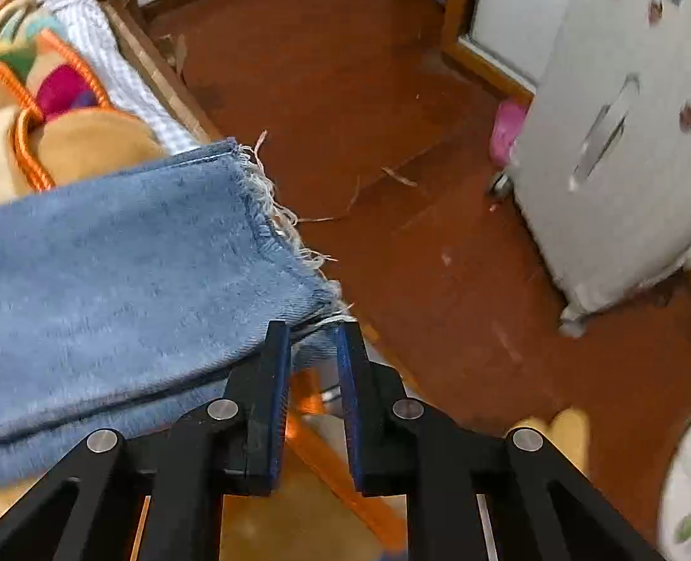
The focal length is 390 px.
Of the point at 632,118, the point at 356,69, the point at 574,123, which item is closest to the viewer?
the point at 632,118

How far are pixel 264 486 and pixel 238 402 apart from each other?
2.1 cm

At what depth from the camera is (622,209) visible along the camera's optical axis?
44.4 centimetres

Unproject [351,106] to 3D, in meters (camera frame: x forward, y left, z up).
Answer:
(0.864, -0.019, 0.412)

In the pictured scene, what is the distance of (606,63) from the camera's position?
0.382 meters

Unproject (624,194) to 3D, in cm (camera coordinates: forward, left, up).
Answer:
(43.5, -39.4, 10.6)

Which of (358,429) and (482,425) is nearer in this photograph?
(358,429)

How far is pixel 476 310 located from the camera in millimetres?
642

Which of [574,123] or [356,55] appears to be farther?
[356,55]

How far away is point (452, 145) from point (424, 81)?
0.807 ft

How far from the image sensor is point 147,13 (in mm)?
1107

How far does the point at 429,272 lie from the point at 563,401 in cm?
33.6

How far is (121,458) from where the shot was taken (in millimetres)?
61

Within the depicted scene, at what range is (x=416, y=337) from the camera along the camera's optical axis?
24.45 inches

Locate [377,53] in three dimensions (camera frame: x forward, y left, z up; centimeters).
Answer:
(97.1, -10.2, 63.4)

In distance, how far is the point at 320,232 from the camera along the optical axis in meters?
0.703

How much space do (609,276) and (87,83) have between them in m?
0.671

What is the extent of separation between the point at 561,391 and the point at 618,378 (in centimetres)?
14.0

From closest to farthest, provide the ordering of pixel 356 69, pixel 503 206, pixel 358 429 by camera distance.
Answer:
pixel 358 429 → pixel 503 206 → pixel 356 69

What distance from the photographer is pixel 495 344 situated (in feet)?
2.021

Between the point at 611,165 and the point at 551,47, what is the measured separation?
0.481 metres

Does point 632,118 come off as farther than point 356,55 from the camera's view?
No

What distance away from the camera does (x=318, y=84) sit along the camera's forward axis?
90.2 centimetres
